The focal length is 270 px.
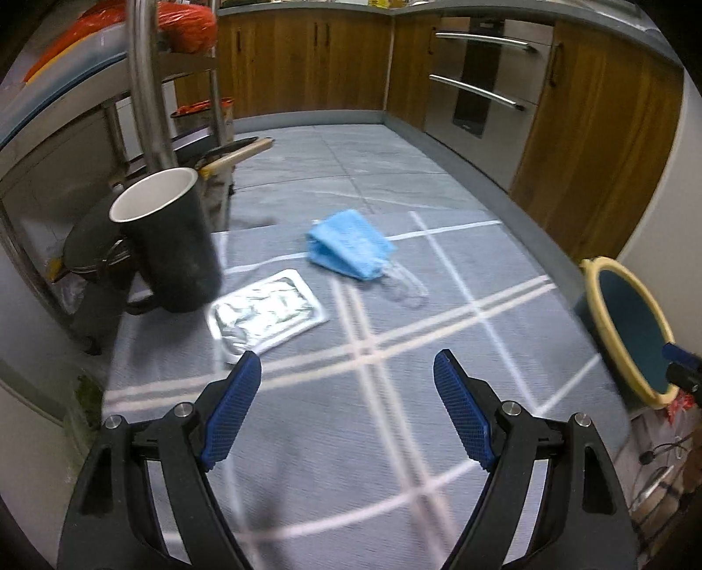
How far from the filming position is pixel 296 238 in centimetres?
30.4

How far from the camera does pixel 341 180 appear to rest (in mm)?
898

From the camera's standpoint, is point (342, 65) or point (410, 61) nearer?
point (410, 61)

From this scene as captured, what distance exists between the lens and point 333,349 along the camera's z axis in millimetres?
217

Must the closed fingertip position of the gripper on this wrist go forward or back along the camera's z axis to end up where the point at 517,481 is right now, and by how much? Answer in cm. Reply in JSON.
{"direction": "back", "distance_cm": 8.9}

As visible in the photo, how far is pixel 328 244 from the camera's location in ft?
0.841

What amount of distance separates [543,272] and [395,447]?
0.964 feet

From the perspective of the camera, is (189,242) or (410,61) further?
(410,61)

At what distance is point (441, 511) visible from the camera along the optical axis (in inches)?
5.09

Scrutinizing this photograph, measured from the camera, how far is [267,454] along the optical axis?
15.4 cm

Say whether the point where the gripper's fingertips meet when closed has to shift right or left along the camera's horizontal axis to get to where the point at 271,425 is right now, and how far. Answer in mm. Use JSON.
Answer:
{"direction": "left", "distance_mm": 55}

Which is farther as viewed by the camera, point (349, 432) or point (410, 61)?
point (410, 61)

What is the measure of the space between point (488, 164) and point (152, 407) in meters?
1.044

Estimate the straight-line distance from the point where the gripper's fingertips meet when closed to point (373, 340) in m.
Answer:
0.098

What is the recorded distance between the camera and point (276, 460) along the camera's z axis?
0.500 feet

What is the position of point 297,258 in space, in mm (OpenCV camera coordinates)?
(-54, -32, 283)

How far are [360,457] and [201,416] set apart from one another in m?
0.132

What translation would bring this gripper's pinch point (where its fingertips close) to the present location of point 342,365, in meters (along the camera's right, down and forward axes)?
(-0.005, 0.027, 0.078)

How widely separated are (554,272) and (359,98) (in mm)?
1402

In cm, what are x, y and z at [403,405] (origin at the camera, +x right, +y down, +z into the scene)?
(4.1, 8.9, 18.7)

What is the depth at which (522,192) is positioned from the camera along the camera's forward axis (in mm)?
667

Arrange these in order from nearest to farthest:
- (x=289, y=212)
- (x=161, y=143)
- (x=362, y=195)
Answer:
1. (x=161, y=143)
2. (x=289, y=212)
3. (x=362, y=195)

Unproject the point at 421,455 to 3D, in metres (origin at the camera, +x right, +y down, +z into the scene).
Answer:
(0.052, 0.119, 0.160)

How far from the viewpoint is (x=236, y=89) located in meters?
1.077

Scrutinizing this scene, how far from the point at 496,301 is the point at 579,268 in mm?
529

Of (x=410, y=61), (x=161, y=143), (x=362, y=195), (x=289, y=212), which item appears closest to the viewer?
(x=161, y=143)

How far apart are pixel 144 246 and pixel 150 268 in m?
0.024
